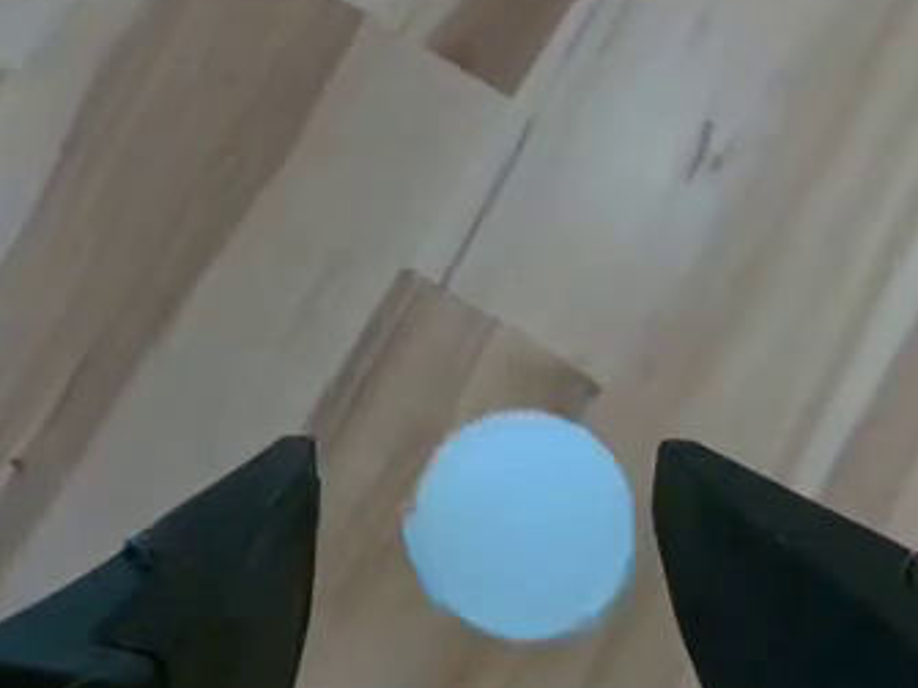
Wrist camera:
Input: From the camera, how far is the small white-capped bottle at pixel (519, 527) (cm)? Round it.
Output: 10 cm
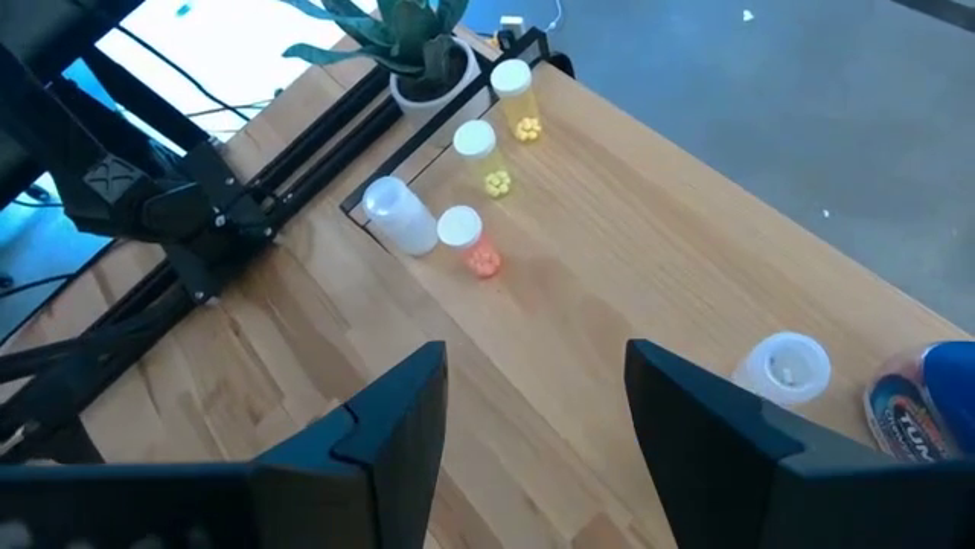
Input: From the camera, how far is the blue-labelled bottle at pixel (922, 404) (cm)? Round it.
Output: 20 cm
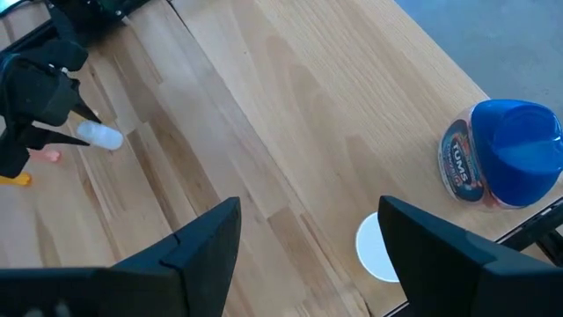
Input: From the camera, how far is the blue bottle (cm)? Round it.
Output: 16 cm
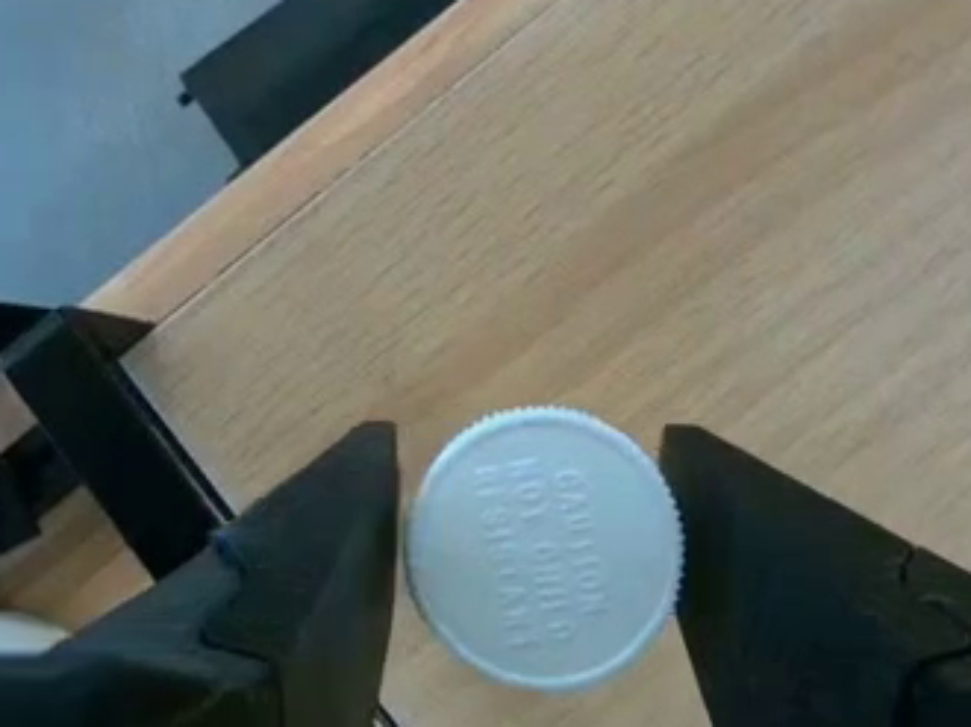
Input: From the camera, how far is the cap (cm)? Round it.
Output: 9 cm
